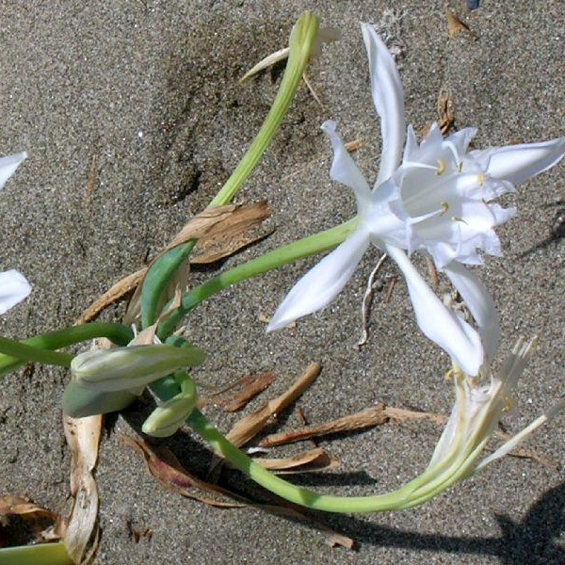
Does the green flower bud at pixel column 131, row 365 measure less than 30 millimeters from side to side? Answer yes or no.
Yes.
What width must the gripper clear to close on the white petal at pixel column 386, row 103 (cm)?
It measures about 1.1 centimeters.
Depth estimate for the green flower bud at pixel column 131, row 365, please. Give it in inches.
Maybe 18.2 inches.
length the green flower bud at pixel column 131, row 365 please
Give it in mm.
I'd say 50 millimeters.
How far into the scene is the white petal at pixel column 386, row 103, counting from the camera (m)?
I'd estimate 0.469 meters.
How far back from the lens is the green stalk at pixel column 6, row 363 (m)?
0.488 meters from the camera.
